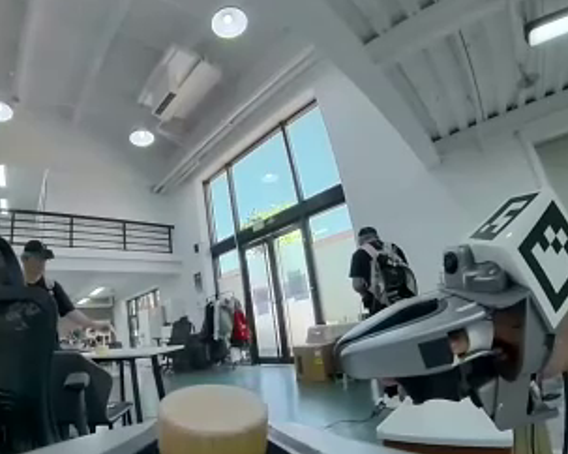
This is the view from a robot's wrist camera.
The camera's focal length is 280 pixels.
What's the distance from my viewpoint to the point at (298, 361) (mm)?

Around 3389 mm

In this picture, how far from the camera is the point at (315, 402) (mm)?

Around 2367 mm

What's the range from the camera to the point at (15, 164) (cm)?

Around 382.8 cm

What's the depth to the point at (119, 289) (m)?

Around 5.275 m

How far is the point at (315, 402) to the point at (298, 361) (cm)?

Around 103.2 cm

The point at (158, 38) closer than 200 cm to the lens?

No

